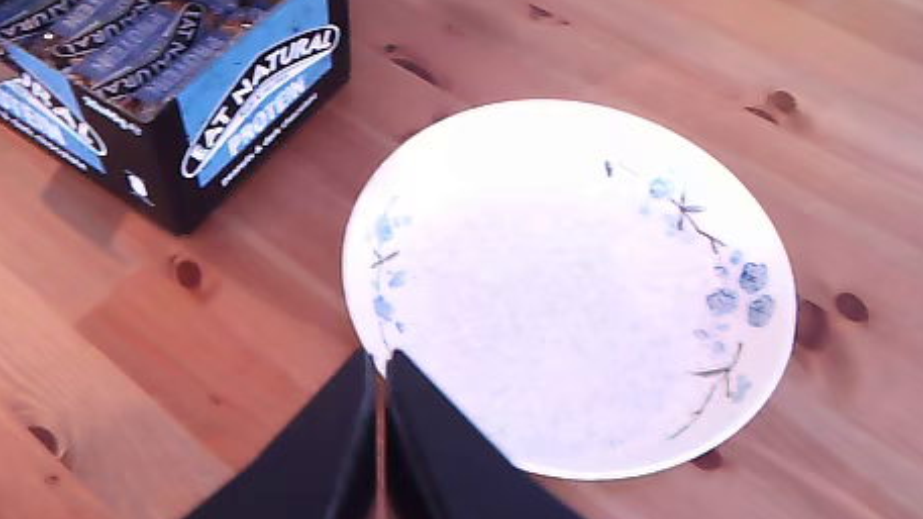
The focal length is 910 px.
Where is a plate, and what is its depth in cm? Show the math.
Location: (582, 277)
Endpoints: (387, 157), (759, 408)
Size in the image = √((759 - 387)² + (408 - 157)²) = 449 px
Real size ≈ 19.2 cm
Depth = focal length · real size / size in the image = 910 · 19.2 / 449 = 38.9 cm
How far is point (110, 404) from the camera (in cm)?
40.6
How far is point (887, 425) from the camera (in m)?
0.39
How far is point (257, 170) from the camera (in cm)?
48.4
